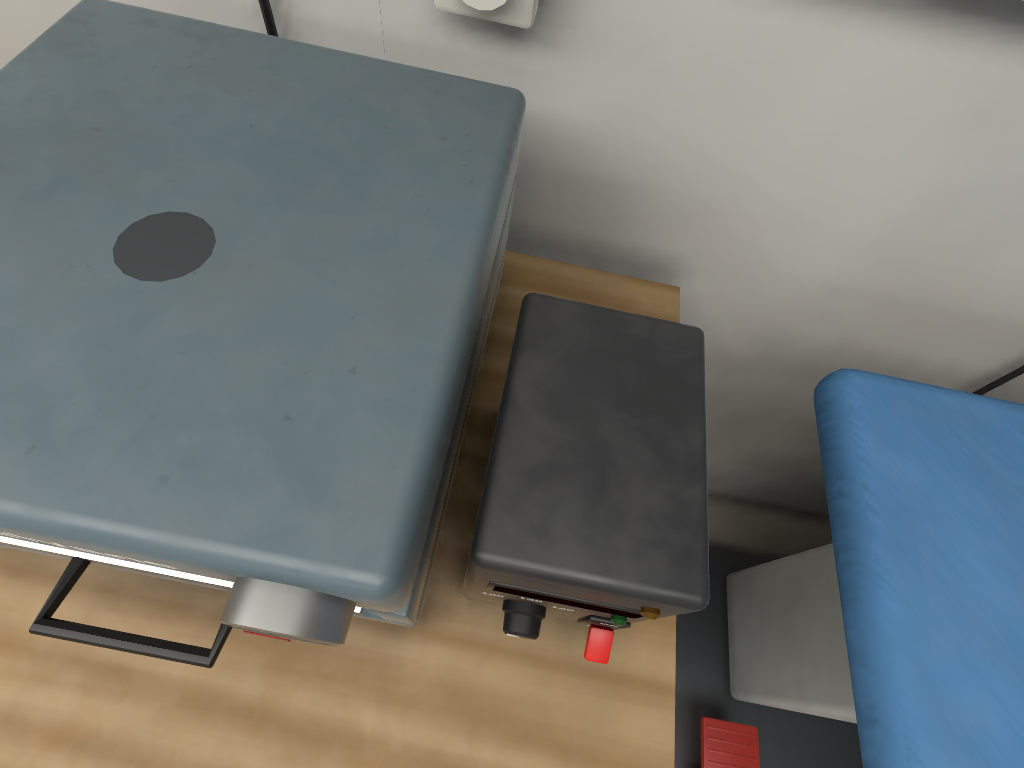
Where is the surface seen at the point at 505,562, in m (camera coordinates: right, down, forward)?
(-0.004, 0.100, 0.284)

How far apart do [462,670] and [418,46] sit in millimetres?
569

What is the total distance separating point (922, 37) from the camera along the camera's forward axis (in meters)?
0.412

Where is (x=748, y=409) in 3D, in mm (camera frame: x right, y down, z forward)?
(445, 48, 957)

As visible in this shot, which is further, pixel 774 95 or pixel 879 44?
pixel 774 95

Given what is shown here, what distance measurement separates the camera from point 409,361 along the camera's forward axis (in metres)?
0.291

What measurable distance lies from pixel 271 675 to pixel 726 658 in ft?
3.458

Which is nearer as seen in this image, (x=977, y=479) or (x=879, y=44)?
(x=879, y=44)

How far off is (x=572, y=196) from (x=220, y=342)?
0.446 meters

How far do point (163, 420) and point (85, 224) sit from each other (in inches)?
5.97

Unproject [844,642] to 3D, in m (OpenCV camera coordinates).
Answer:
(0.526, 0.409, 0.804)

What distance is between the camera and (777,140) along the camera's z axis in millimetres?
506

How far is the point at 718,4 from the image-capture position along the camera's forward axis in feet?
1.367

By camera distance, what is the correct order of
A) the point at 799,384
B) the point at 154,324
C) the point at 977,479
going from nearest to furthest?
the point at 154,324 < the point at 977,479 < the point at 799,384

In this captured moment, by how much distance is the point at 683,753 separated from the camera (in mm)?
1039

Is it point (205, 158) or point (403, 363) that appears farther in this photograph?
point (205, 158)

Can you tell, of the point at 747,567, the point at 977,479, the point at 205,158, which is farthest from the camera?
the point at 747,567

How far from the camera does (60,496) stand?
23.7 cm

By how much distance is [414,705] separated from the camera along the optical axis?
41.5 cm

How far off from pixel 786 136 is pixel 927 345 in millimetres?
434

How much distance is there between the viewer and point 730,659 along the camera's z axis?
111.7cm

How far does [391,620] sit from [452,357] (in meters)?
0.216

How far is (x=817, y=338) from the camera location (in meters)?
0.751
